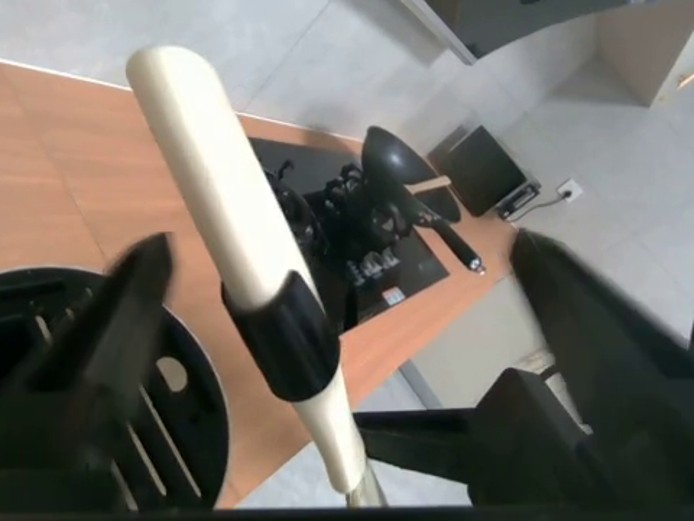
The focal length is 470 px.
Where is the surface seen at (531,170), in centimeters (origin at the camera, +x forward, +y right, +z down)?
(208.8, 78.4, -38.8)

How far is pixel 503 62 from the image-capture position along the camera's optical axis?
1471 millimetres

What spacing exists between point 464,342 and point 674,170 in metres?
1.053

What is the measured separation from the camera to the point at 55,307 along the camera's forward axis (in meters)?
0.188

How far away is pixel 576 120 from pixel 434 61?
41.95 inches

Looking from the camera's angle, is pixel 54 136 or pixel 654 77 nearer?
pixel 54 136

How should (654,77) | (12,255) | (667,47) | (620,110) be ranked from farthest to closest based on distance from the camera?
(620,110) > (654,77) > (667,47) > (12,255)

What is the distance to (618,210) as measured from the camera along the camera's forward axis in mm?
1986

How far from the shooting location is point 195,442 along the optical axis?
0.671 ft

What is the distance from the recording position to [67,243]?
453mm

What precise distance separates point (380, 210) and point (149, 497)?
75.1 cm

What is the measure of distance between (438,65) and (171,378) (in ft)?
3.982

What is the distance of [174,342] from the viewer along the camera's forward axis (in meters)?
0.232

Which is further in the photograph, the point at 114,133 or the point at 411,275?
the point at 411,275

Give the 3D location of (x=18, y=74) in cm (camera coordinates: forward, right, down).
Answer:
(54.7, -40.8, -23.1)

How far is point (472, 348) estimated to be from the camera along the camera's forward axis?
215.9 centimetres

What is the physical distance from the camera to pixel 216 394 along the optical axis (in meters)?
0.230

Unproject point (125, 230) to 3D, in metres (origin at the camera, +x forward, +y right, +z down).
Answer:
(0.524, -0.258, -0.034)

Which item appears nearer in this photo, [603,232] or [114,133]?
[114,133]

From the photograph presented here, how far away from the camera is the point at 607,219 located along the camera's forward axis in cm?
200.3

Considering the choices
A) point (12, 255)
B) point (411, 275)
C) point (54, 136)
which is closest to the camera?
point (12, 255)

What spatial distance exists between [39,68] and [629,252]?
209.4 cm

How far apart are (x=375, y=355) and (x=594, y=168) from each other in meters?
1.681
